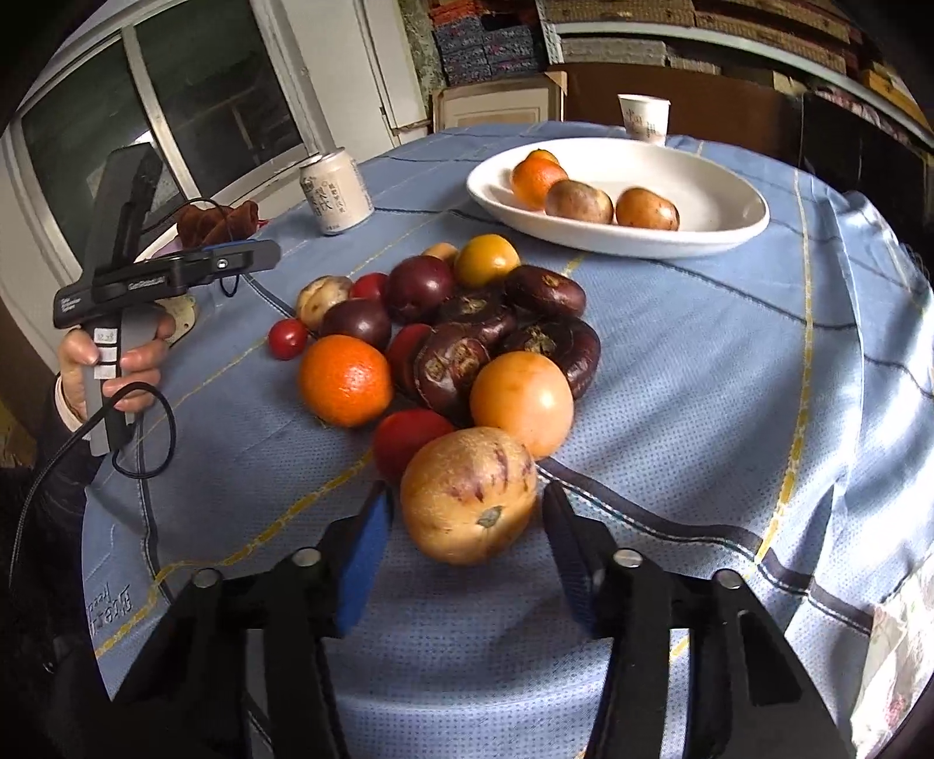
**Question:** The brownish fruit at (643, 209) stays put; if you carried the brown-yellow round fruit at (468, 494) there, would you move it right or left across the image?
(a) right (b) left
**Answer:** a

**Question:** The plate at (724, 212) is fixed in place; which horizontal direction should the brown-yellow round fruit at (468, 494) be shifted to reach it?
(a) right (b) left
**Answer:** a

**Question:** With respect to the brown-yellow round fruit at (468, 494), what is the relative position of the orange at (345, 383) along the camera's left/right, up/down and forward/back axes?
(a) left: 50 millimetres, then down: 32 millimetres, then forward: 46 millimetres (b) right: 50 millimetres, then up: 32 millimetres, then forward: 46 millimetres (c) left: 50 millimetres, then up: 32 millimetres, then forward: 46 millimetres (d) right: 50 millimetres, then down: 32 millimetres, then forward: 46 millimetres
**Answer:** c

